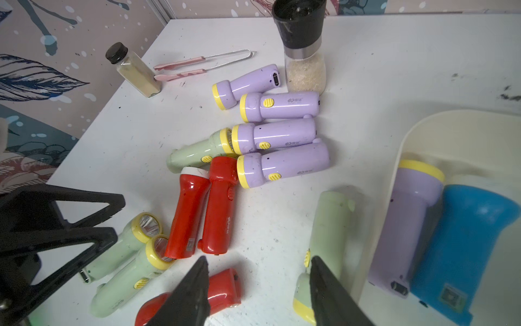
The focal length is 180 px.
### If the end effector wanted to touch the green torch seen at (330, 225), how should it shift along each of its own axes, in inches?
You'd move 2.9 in right, 2.2 in down and 3.3 in forward.

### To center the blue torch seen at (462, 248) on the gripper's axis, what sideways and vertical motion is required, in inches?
The in-plane displacement from the gripper axis to the blue torch seen at (462, 248) amounts to 6.9 in right and 1.8 in down.

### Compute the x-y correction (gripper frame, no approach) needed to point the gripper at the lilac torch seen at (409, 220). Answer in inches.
It's 5.6 in right and 1.5 in down.

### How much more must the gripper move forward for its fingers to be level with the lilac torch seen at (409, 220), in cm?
About 7.1 cm, forward only.

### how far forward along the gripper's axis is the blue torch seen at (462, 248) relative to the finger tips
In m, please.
About 0.048 m, forward only.

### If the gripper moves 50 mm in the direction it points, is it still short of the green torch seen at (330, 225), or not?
Yep.

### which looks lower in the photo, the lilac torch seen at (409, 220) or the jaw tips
In the photo, the jaw tips appear lower than the lilac torch seen at (409, 220).

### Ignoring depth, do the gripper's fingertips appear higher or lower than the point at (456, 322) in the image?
The gripper's fingertips are higher in the image.

